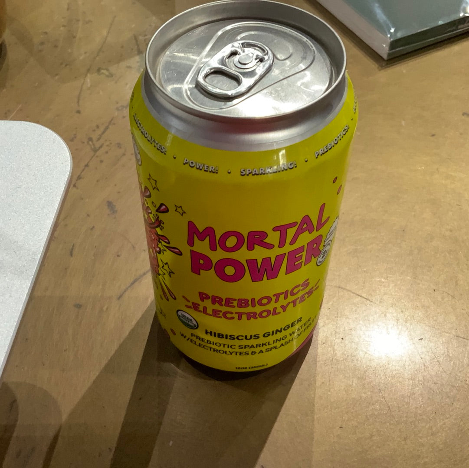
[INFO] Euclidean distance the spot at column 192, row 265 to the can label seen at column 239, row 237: 2.8 centimeters
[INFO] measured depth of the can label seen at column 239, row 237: 26.1 centimeters
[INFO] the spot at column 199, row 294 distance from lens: 29.4 centimeters
